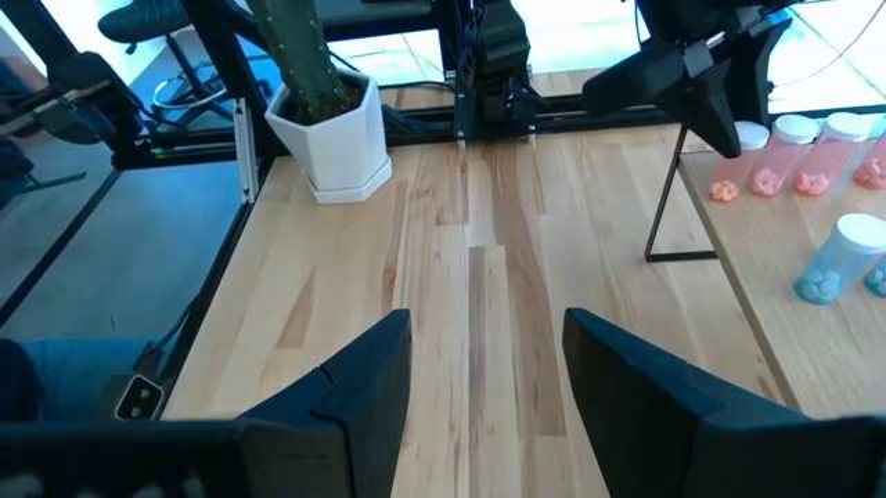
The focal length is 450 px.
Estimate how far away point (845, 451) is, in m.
0.039
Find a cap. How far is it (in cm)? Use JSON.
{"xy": [795, 129], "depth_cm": 31.8}
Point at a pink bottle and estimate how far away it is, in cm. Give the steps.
Pixel: (847, 129)
Edges: (813, 146), (844, 163)
Size in the image = √((844 - 813)² + (163 - 146)²) = 35 px
Actual size ≈ 2.6 cm
Depth = focal length × actual size / size in the image = 450 × 2.6 / 35 = 33.4 cm
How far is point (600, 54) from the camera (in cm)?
83.0
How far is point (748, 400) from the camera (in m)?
0.063
